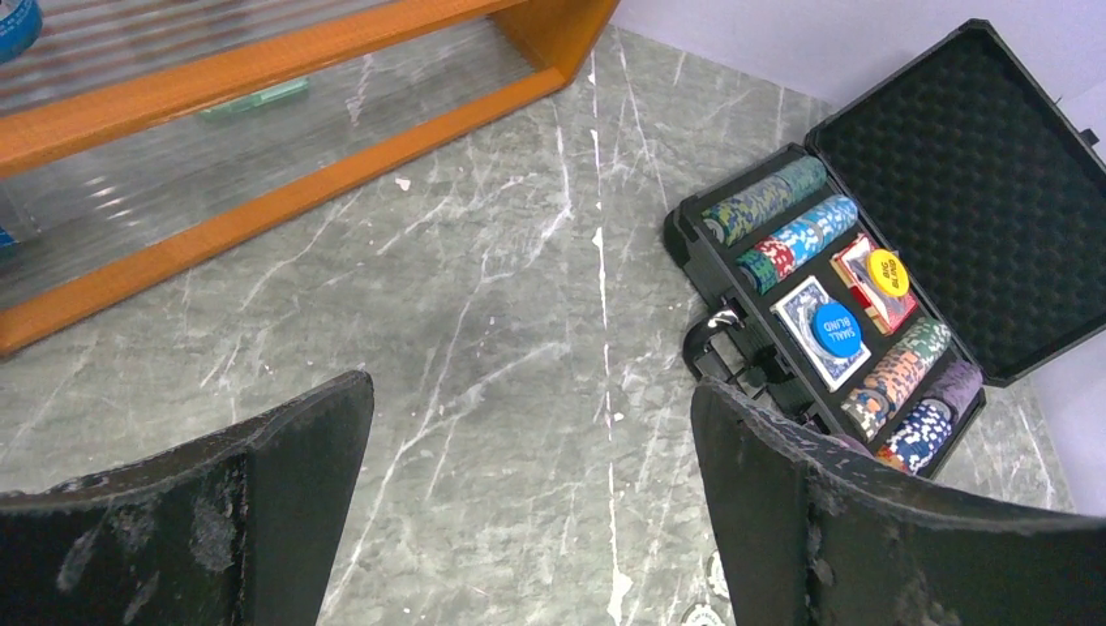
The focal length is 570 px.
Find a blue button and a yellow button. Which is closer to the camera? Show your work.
Blue button: pixel (836, 329), depth: about 48.6 cm
Yellow button: pixel (886, 271), depth: about 54.0 cm
Compare the depths: 48.6 < 54.0
Closer to the camera: blue button
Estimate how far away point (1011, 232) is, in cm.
57.9
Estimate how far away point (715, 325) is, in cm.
49.1
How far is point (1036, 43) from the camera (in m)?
0.671
